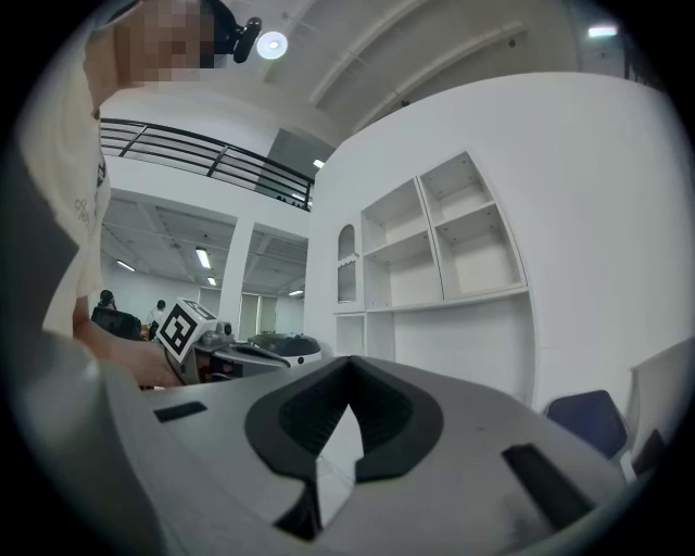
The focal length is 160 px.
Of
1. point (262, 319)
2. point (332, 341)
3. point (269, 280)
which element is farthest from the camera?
point (262, 319)

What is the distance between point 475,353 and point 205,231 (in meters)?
3.891

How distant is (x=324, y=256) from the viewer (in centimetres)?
187.3

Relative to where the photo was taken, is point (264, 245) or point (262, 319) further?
point (262, 319)

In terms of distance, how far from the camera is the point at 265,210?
2.048m

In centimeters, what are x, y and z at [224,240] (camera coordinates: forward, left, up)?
(274.6, 246.4, 61.8)

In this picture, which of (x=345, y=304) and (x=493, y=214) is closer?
(x=493, y=214)

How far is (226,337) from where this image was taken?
21.4 centimetres

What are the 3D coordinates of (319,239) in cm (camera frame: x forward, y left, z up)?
(206.9, 37.1, 41.8)

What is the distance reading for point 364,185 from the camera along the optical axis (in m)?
1.536

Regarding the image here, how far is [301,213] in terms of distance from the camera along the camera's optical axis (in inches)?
95.69

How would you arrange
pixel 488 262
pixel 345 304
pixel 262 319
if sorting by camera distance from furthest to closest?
pixel 262 319, pixel 345 304, pixel 488 262

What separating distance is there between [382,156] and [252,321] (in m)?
6.848

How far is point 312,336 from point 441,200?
1.767 metres

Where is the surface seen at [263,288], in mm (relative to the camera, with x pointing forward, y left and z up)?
(5873, 3297, -648)

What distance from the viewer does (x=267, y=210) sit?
2.071 metres

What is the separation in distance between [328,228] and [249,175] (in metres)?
1.845

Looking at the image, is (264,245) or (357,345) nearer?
(357,345)

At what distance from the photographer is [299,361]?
44.07 inches

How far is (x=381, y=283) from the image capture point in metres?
1.008

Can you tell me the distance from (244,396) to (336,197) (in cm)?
215.3

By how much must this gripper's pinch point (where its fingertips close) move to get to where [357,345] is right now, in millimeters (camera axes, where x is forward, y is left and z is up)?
(1015, -76, -488)

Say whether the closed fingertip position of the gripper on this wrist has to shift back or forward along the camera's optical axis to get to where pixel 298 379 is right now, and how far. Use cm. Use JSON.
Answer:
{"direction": "back", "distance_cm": 3.9}

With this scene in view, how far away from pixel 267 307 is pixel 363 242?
6554 mm

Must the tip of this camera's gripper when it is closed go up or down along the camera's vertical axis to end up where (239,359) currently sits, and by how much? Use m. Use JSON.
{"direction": "down", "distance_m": 0.064}

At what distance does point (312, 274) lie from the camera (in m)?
2.041

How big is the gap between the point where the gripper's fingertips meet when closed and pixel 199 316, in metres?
0.211
